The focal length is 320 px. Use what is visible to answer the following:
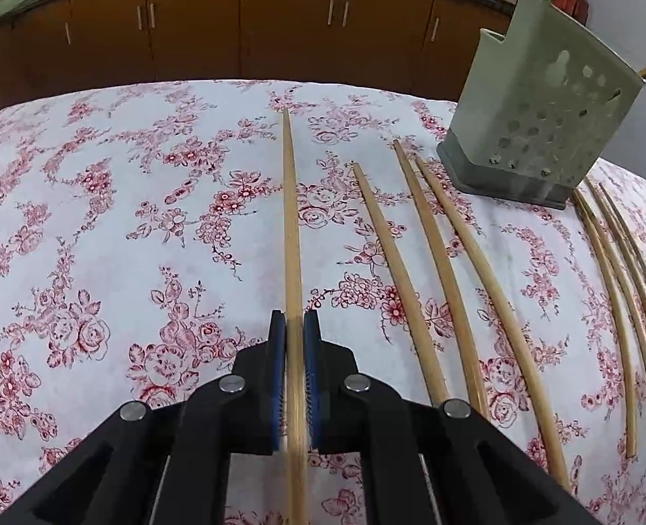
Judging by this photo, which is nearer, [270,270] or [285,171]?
[270,270]

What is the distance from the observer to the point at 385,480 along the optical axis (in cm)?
4.8

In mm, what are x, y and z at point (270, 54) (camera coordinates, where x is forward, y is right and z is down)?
(1061, -193, -814)

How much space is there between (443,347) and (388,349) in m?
0.03

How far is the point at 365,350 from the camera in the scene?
0.425 ft

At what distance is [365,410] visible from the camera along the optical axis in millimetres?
69

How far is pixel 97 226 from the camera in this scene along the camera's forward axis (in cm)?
14.2

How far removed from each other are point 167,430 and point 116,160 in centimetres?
18.4

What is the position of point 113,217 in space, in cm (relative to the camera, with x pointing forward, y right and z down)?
(14.7, -11.3, -2.3)

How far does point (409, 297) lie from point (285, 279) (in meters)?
0.06

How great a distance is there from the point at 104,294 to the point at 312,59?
1279mm

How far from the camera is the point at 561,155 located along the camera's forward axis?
0.18 metres

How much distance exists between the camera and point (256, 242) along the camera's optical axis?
15.3 cm

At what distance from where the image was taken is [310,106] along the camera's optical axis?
0.768 feet

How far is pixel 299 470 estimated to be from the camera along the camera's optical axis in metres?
0.10

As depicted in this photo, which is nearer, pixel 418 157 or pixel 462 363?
pixel 462 363

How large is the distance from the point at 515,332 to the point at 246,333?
0.13 meters

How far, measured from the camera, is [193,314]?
126 mm

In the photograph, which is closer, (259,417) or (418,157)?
(259,417)

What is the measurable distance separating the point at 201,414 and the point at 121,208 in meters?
0.14

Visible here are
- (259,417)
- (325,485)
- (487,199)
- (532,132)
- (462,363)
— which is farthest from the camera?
(487,199)

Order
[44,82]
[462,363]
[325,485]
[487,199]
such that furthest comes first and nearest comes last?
[44,82] > [487,199] > [462,363] > [325,485]

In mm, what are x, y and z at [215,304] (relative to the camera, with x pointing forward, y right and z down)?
(130, -45, 18)
